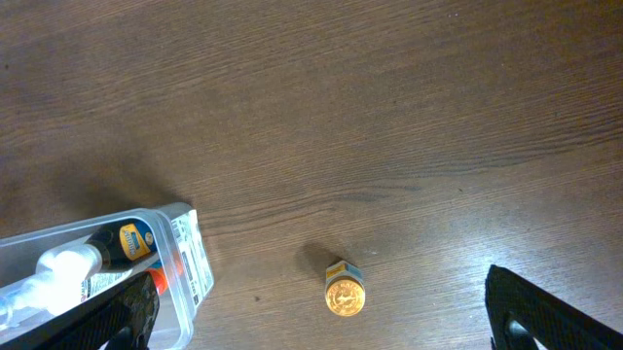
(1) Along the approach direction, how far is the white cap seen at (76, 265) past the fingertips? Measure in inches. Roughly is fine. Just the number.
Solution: 5
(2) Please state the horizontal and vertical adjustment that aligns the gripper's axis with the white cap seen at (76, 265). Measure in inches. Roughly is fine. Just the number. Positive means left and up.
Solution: [+8, -4]
